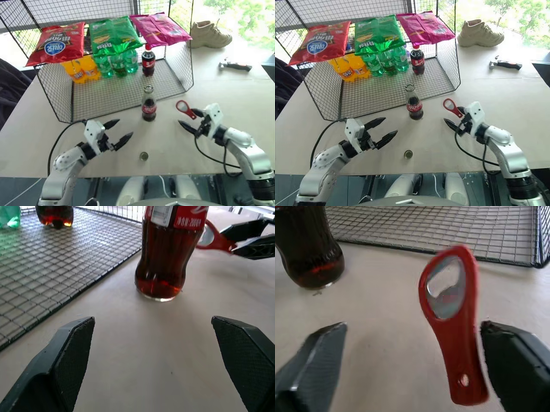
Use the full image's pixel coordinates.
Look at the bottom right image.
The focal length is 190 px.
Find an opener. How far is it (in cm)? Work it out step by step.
Pixel: (453, 327)
Endpoints: (445, 250), (458, 403)
Apparent size = sqrt((458 - 445)^2 + (403 - 250)^2) = 154 px
Physical size ≈ 7.3 cm
Depth = focal length * physical size / apparent size = 190 * 7.3 / 154 = 9.0 cm
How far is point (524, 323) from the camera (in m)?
0.132
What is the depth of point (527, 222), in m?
0.228
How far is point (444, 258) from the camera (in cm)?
9.5
